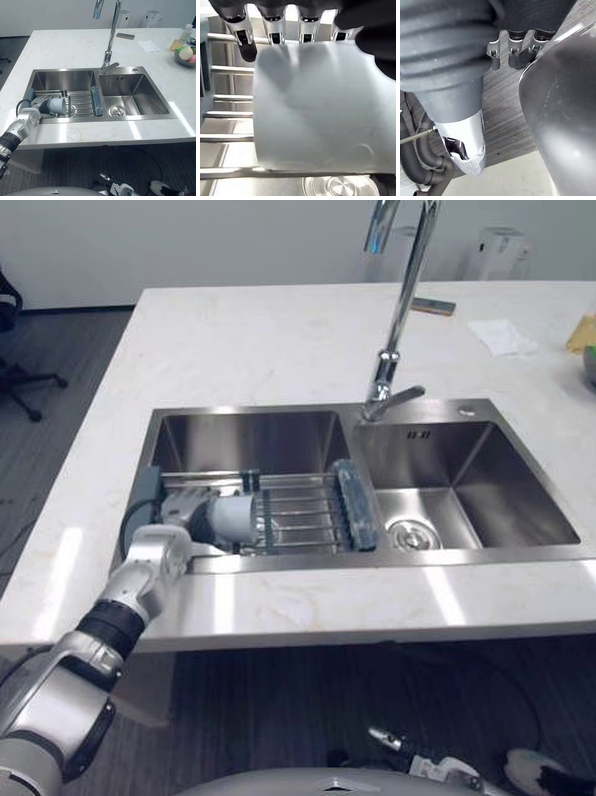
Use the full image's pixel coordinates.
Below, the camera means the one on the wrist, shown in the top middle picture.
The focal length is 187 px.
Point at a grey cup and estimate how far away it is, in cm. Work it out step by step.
Position in the image: (330, 106)
Edge pixels: (339, 41), (339, 172)
Apparent size = 172 − 41 = 131 px
Real size ≈ 7.9 cm
Distance = focal length × real size / apparent size = 187 × 7.9 / 131 = 11.3 cm
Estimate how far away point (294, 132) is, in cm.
10.1
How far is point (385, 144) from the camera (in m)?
0.103
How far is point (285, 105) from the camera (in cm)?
10.4
